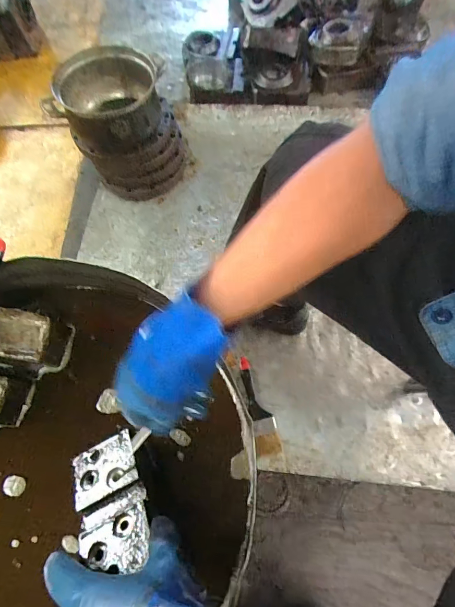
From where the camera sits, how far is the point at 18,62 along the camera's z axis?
1.410 meters

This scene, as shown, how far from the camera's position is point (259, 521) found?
27.48 inches

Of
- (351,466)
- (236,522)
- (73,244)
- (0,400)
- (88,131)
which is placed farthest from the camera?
(73,244)

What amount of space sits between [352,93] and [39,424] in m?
1.533

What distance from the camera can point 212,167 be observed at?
1.177m

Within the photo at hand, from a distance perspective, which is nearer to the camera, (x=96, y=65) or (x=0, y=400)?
(x=0, y=400)

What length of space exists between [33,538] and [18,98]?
1.495 metres

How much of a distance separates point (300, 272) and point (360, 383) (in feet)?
1.909

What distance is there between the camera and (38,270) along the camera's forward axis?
1.799 feet

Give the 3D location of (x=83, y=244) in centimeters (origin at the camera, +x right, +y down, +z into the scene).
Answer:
(-40.4, -16.5, 100.7)

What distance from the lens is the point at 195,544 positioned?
1.938 ft

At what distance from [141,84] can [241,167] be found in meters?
0.380

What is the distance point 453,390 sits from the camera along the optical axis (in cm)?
42.9

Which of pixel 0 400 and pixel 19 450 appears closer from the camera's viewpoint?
pixel 0 400

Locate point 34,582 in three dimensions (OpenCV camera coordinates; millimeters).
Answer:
(-233, 336, 432)

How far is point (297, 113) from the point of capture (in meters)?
1.192

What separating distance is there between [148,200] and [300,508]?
88.7cm

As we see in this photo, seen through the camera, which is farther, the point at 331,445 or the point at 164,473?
the point at 331,445

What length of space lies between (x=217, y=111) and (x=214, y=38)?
425 millimetres

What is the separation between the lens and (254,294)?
301mm

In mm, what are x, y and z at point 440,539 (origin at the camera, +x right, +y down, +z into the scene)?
(410, 454, 691)

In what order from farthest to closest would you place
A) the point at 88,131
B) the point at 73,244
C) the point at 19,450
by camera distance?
the point at 73,244, the point at 88,131, the point at 19,450

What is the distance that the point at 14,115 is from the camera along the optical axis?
137.9 cm
